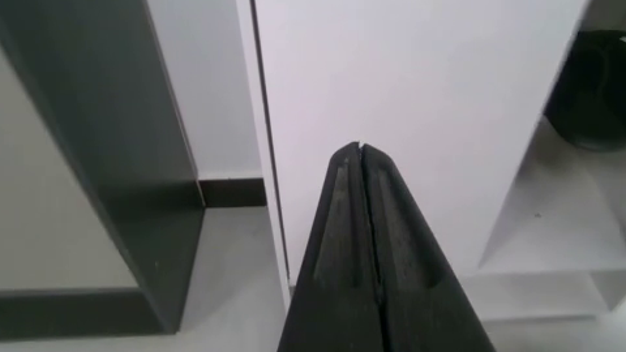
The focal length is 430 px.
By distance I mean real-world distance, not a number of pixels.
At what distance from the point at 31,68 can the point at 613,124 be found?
1.718ft

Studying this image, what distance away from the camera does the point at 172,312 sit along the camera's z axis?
635 millimetres

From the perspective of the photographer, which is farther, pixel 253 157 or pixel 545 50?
pixel 253 157

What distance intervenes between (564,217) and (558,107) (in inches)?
9.41

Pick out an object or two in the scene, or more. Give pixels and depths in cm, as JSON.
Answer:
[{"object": "closed door", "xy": [433, 67], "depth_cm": 33.3}]

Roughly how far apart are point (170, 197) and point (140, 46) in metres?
0.216

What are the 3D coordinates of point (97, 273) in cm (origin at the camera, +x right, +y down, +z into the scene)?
(-25.8, 11.6, 52.0)

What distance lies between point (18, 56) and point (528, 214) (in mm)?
619

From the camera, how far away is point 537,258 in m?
0.567

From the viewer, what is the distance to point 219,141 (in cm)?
73.3

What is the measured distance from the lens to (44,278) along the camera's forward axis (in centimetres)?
52.6

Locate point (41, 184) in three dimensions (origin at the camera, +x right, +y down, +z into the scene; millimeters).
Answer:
(-255, 8, 411)

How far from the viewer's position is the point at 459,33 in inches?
12.37

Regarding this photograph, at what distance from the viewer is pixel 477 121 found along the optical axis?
0.374m

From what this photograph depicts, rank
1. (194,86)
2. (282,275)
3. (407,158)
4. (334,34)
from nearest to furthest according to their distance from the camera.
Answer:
1. (334,34)
2. (407,158)
3. (282,275)
4. (194,86)

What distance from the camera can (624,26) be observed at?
0.583 m

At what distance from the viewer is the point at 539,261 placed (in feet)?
1.850

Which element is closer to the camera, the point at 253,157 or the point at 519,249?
the point at 519,249
